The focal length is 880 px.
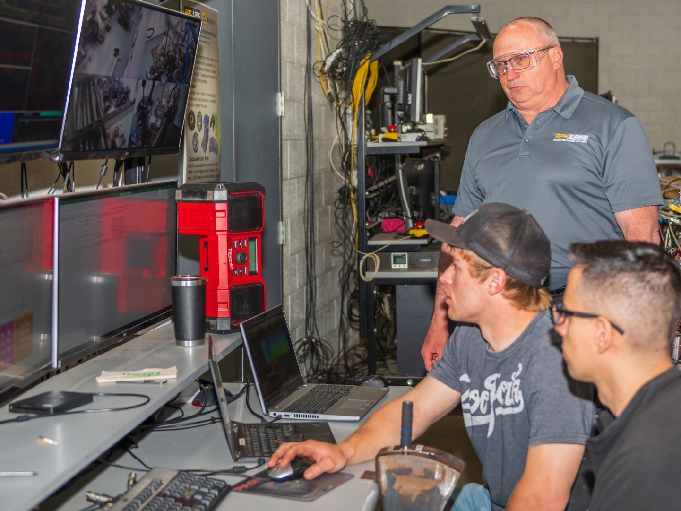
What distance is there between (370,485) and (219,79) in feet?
7.71

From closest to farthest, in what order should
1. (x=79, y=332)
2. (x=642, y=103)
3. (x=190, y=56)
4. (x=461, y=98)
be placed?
(x=79, y=332) < (x=190, y=56) < (x=461, y=98) < (x=642, y=103)

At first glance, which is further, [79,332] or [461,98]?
[461,98]

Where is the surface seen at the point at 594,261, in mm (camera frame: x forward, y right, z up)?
(1598, 463, -11)

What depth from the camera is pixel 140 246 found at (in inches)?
97.2

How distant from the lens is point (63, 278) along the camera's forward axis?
206cm

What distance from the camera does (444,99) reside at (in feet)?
22.6

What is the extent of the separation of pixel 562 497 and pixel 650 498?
15.2 inches

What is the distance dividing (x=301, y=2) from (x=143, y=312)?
2674 mm

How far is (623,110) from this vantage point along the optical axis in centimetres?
278

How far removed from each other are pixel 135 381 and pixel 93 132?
0.66 metres

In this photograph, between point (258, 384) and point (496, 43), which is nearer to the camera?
point (258, 384)

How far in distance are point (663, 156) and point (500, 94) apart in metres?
2.54

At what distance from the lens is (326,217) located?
17.5 feet

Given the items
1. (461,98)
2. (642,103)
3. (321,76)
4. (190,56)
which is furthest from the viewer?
(642,103)

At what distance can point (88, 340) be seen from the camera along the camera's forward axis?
7.26ft

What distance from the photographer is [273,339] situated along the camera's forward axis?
2592 millimetres

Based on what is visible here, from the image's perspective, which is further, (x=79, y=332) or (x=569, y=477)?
(x=79, y=332)

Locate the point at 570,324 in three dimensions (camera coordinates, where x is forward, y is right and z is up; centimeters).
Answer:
(162, 42, -13)

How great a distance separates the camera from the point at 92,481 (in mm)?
2057

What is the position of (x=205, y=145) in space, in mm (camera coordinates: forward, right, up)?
(3620, -555, 452)

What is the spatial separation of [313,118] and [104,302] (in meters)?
2.87

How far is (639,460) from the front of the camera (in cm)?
143
